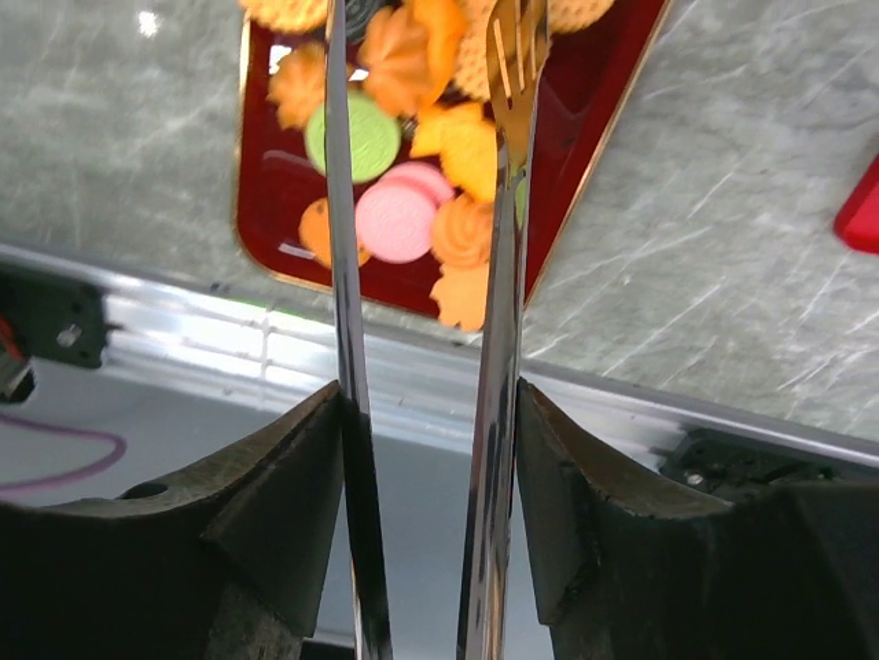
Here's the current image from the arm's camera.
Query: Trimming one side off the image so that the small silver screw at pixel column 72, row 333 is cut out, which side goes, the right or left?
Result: left
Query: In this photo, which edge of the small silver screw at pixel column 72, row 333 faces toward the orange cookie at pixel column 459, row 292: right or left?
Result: right
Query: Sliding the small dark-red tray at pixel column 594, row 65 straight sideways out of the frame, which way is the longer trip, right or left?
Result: left
